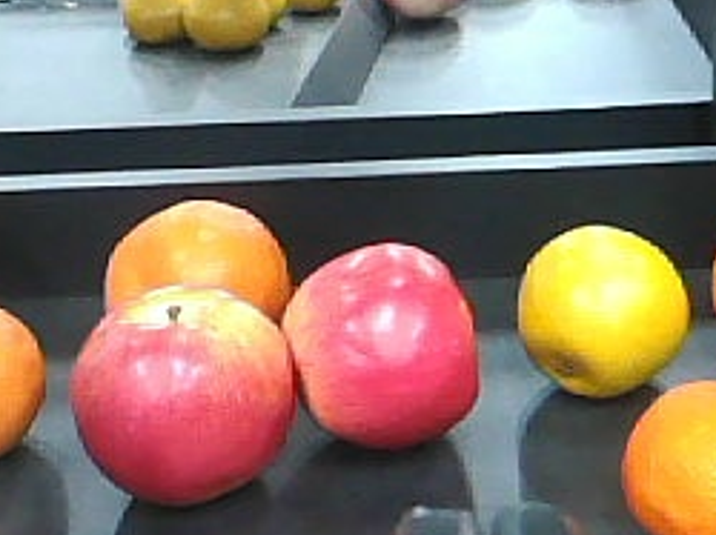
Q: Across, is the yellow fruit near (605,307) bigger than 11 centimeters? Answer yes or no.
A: no
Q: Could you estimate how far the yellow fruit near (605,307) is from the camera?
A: I'd say 0.667 meters.
